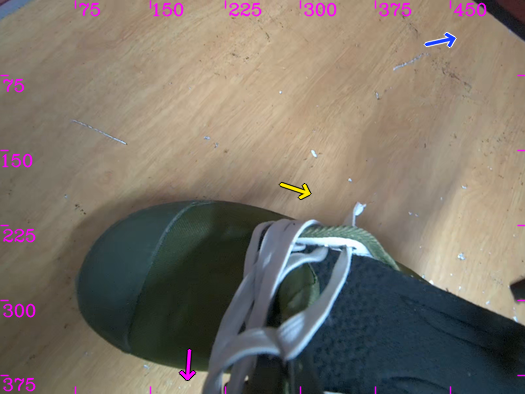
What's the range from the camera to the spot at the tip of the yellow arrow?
0.21 m
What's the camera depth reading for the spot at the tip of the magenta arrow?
0.17 m
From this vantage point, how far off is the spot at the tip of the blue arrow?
0.29 m
